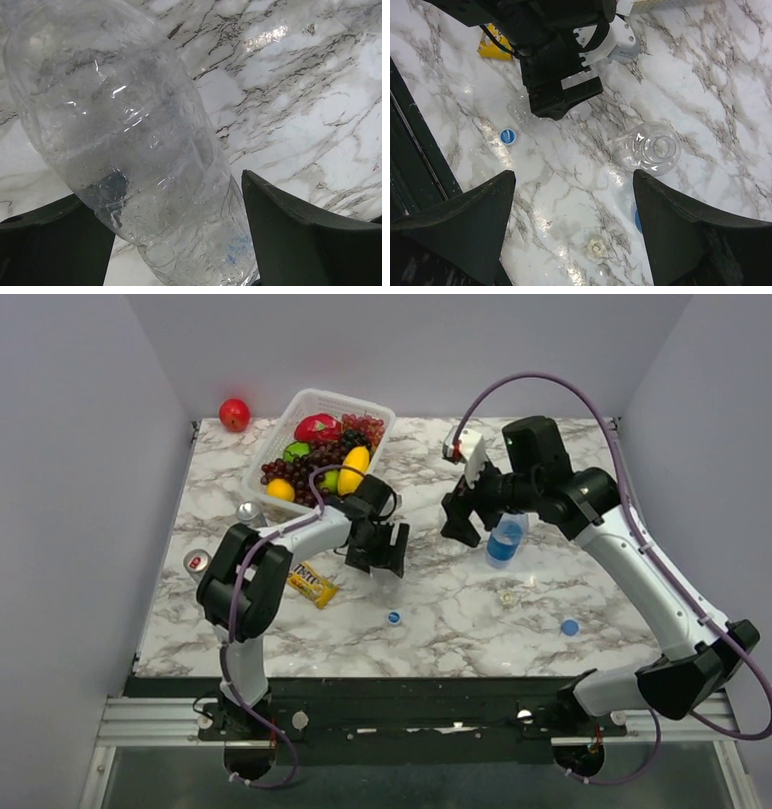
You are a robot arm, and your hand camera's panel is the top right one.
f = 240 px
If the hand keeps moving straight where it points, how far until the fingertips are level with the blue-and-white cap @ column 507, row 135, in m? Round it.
About 0.19 m, forward only.
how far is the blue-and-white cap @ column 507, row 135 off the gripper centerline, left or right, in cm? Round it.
That's 12 cm to the left.
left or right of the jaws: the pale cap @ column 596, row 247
I'd say right.
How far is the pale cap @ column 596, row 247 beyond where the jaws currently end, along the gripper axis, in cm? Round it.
5 cm along the approach axis.
